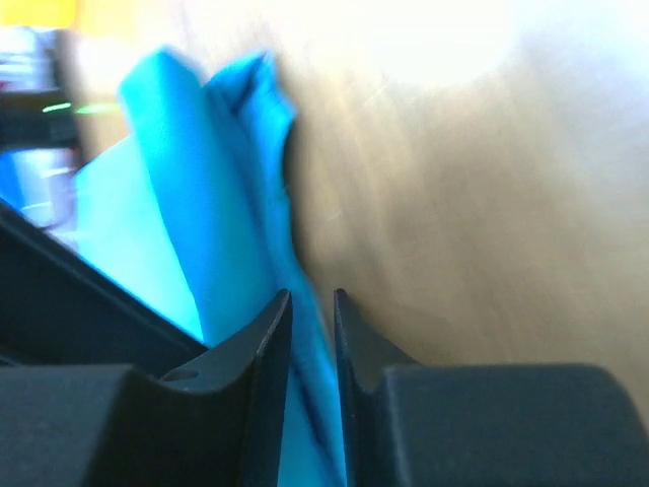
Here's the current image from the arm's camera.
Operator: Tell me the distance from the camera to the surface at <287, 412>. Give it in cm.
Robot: 14.9 cm.
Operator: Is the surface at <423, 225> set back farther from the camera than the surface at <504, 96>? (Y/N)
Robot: Y.
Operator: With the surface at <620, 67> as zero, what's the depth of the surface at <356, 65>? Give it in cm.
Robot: 5.0 cm.
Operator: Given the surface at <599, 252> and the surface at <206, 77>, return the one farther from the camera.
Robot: The surface at <206, 77>.
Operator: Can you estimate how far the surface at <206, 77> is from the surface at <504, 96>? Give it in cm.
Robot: 15.6 cm.
